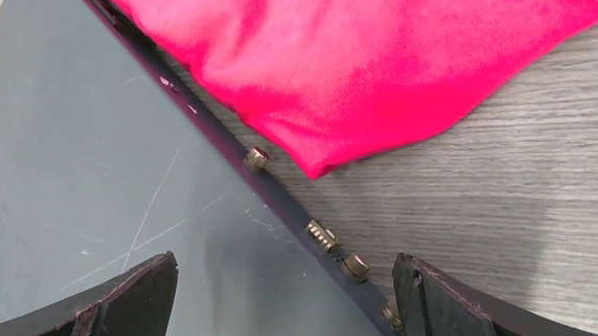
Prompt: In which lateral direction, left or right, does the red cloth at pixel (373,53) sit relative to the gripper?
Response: Right

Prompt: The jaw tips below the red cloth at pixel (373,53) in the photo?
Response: Yes

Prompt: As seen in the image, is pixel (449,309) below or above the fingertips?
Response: Below

